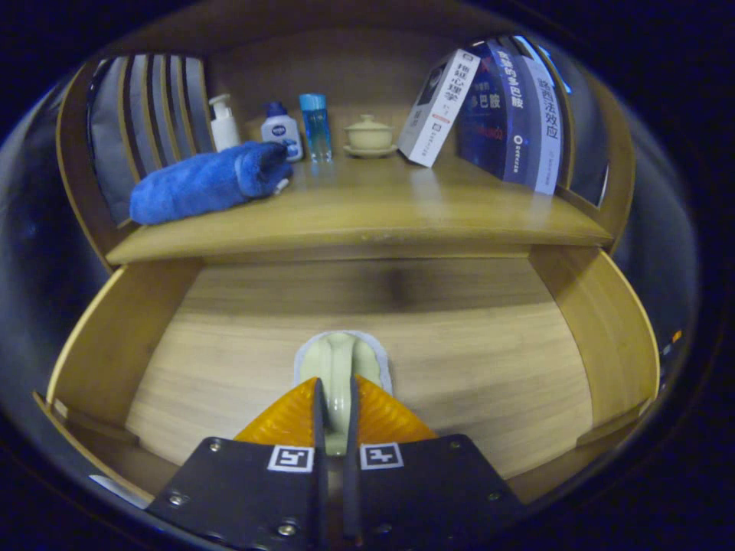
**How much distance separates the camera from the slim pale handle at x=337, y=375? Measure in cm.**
It's about 13.2 centimetres away.

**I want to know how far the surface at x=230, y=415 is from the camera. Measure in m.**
Depth: 0.158 metres.

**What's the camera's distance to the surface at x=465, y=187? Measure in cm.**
Close to 24.2 centimetres.

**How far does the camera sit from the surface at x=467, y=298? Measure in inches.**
10.7 inches or so.

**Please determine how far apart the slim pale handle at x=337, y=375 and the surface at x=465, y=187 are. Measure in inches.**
Close to 9.4 inches.

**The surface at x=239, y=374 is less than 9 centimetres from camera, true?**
no

